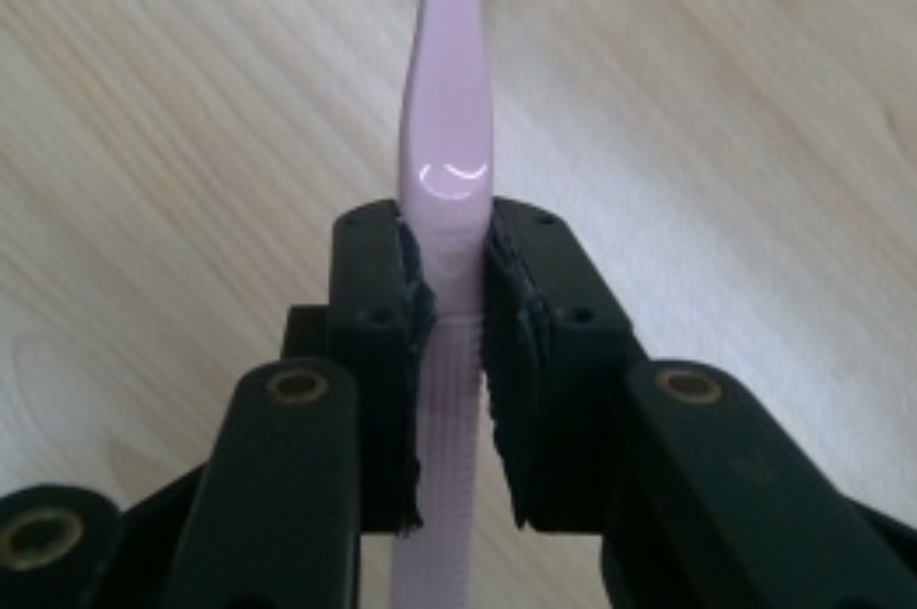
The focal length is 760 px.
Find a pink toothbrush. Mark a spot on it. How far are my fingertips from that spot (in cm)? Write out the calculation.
Where the fingertips would meet: at (436, 264), depth ≈ 11.2 cm
Pink toothbrush: at (442, 131), depth ≈ 9.4 cm
Ahead = object depth - fingertip depth = 9.4 - 11.2 = -1.8 cm
Right of the fingertips ≈ -0.1 cm
Down from the fingertips ≈ -1.7 cm
Total distance = √(ahead² + right² + down²) = √((-1.8)² + (-0.1)² + (-1.7)²) = 2.5 cm
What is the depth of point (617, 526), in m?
0.076
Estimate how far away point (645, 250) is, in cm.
22.1
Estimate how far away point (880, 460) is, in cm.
21.0
